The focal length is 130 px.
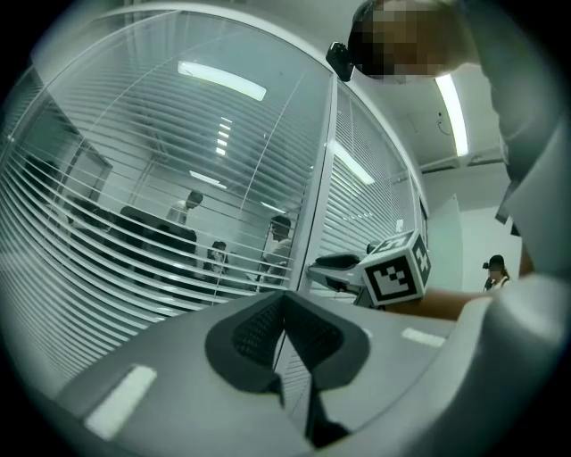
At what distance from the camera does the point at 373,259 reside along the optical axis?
144 mm

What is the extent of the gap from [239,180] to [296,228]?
0.170 metres

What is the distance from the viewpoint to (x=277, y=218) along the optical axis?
30.4 centimetres

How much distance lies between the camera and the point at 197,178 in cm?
22.3

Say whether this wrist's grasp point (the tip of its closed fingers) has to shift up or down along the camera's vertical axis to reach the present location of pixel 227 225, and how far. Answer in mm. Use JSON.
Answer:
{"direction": "up", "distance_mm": 58}

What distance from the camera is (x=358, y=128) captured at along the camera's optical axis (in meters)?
0.588

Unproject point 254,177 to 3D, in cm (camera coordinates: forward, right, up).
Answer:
(28.3, -6.9, 11.2)

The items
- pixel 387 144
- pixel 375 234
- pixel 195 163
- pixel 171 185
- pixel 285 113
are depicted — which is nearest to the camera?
pixel 171 185

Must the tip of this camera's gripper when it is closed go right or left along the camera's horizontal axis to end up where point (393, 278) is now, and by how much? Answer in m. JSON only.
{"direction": "right", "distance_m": 0.116}

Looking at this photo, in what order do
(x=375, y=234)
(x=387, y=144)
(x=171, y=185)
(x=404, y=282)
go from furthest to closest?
1. (x=387, y=144)
2. (x=375, y=234)
3. (x=171, y=185)
4. (x=404, y=282)

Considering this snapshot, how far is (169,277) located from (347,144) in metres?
0.722

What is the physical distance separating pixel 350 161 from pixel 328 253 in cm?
39.1

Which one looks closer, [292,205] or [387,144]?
[292,205]

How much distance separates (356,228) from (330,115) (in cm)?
44.9

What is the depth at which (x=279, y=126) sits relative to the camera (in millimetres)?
329

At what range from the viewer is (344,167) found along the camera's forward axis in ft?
1.519

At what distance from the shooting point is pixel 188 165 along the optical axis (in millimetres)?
214

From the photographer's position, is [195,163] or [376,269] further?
[195,163]

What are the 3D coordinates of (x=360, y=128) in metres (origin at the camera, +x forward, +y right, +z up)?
(0.608, 0.427, 0.571)

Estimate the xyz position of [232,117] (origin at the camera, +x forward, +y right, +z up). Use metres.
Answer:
(0.263, -0.132, 0.272)

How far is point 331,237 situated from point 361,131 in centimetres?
67.7

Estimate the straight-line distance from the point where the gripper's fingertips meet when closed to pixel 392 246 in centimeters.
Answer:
13.2

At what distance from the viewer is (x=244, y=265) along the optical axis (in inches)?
10.08

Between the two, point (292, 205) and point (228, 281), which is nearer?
point (228, 281)

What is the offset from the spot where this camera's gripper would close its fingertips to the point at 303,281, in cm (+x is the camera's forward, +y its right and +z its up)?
(17.3, 3.1, -6.5)

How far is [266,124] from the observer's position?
1.014ft

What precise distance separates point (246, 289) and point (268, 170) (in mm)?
267
